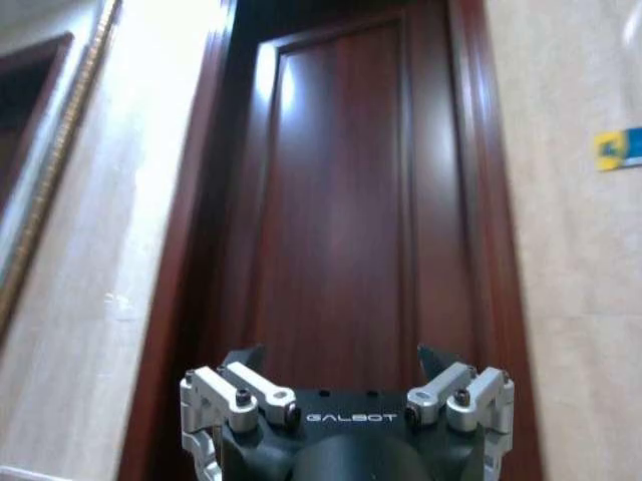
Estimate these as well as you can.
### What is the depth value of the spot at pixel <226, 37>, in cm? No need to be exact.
104 cm.

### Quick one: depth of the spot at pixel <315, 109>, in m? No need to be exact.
0.99 m.

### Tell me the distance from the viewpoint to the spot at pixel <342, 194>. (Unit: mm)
862 mm.

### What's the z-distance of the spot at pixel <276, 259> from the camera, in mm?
860 mm.

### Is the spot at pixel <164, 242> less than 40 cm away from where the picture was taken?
No.

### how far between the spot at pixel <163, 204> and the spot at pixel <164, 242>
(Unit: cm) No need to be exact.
14 cm.

